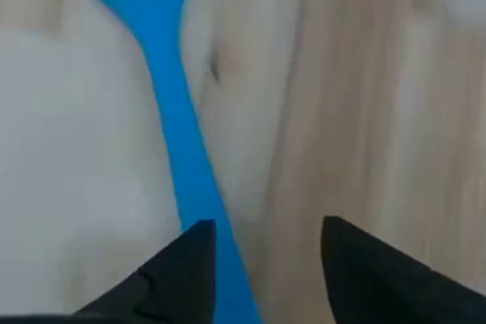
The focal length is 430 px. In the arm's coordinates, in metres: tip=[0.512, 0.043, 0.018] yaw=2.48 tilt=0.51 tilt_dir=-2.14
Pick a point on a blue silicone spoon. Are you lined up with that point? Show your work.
Blue silicone spoon: at (155, 70)
Spot straight below the gripper: (270, 237)
Error right in the image ≈ -0.037 m
Error up in the image ≈ 0.052 m
Image right, in the arm's axes = (cos(yaw), sin(yaw)) = (cos(2.48), sin(2.48)) = (-0.789, 0.614)
Image up, in the arm's axes = (-sin(yaw), cos(yaw)) = (-0.614, -0.789)
Move = error right × image right + error up × image up = -0.037 × (-0.789, 0.614) + 0.052 × (-0.614, -0.789) = (-0.003, -0.064) m
Target = tip + move = (0.512, 0.043) + (-0.003, -0.064) = (0.509, -0.021) m
Length of the move = √((-0.003)² + (-0.064)²) = 0.064 m
Lined up (within 0.02 m)? 0.064 ≥ 0.02, so no
